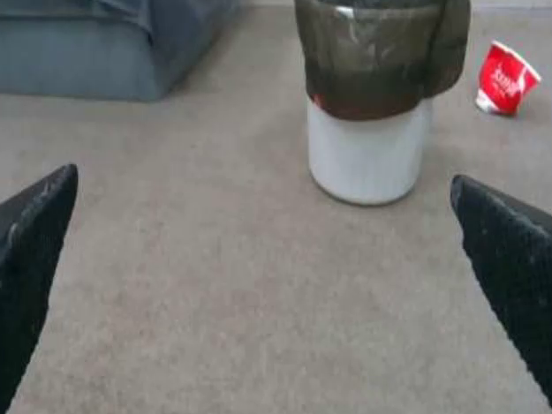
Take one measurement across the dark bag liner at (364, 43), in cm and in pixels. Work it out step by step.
Real span ≈ 24.0 cm
Edge pixels: (301, 43), (466, 43)
Span in the image = 466 - 301 = 165 px
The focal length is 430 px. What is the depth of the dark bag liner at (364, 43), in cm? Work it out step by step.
Depth = focal length * real span / span in the image = 430 * 24.0 / 165 = 62.5 cm
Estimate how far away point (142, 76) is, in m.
1.100
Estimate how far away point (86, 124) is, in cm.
106.2
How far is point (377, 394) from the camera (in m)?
0.478
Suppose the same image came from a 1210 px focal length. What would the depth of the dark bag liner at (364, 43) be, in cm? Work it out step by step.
Depth = focal length * real span / span in the image = 1210 * 24.0 / 165 = 176.0 cm
